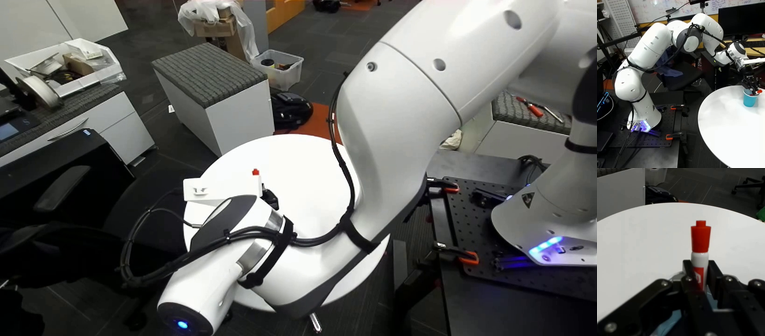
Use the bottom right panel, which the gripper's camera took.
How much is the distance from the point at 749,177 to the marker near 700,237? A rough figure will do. 2761 millimeters
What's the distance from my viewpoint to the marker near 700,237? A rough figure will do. 151 millimeters
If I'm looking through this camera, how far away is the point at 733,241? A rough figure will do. 417 millimeters
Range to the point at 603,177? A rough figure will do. 916 millimeters
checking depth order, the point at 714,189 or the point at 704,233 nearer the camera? the point at 704,233
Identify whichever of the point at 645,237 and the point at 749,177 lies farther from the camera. the point at 749,177
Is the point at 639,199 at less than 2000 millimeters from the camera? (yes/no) yes
